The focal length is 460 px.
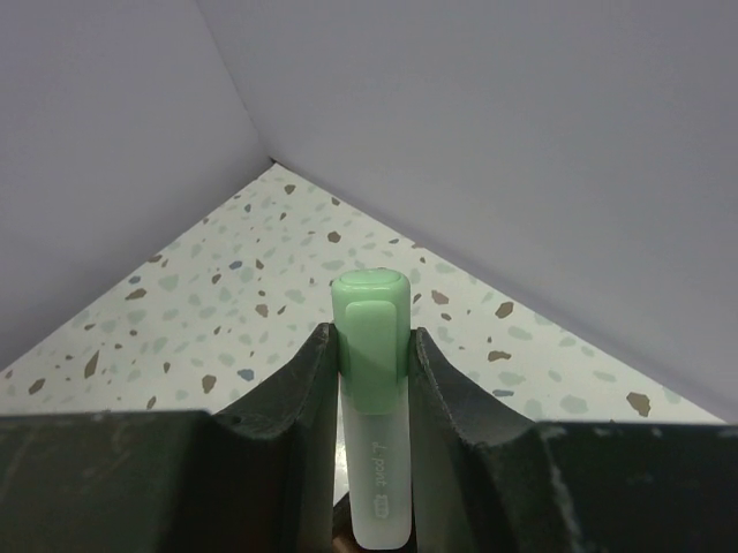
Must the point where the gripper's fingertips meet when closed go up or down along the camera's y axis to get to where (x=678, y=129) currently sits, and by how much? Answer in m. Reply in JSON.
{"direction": "up", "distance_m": 0.095}

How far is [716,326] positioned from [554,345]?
11.9 centimetres

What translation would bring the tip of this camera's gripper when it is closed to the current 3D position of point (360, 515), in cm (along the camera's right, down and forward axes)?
(-0.5, 6.6, 1.4)

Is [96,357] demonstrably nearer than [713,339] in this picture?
No

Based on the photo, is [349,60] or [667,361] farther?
[349,60]

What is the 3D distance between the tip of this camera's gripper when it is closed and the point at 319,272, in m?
0.344

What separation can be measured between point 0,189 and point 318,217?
0.320m

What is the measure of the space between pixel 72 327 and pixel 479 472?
23.28 inches

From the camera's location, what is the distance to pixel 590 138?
0.264 metres

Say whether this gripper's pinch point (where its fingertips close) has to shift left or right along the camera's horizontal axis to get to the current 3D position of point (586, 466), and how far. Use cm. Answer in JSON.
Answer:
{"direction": "right", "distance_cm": 1.6}

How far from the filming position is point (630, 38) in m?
0.213

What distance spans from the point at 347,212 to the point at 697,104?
372 millimetres

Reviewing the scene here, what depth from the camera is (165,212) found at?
0.578 meters

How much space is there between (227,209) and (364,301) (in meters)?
0.503

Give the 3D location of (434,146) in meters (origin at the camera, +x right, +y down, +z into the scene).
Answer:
(0.046, -0.112, 0.371)

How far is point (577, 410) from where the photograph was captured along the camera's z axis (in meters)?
0.347

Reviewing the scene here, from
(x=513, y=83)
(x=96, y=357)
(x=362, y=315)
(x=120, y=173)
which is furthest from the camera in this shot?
(x=120, y=173)

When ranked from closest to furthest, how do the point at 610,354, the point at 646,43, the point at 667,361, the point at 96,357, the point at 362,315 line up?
the point at 362,315 → the point at 646,43 → the point at 667,361 → the point at 610,354 → the point at 96,357

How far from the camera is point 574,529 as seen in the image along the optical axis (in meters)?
0.029

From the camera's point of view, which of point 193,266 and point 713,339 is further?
point 193,266

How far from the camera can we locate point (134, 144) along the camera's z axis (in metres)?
0.515

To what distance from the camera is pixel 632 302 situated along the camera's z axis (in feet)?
1.070

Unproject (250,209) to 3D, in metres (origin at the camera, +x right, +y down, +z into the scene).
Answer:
(-0.161, -0.094, 0.575)

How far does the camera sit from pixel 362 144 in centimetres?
44.9

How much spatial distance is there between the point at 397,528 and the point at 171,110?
52.8 cm

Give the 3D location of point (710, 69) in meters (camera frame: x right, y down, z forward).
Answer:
(0.147, -0.095, 0.198)

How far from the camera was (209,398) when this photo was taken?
0.421 metres
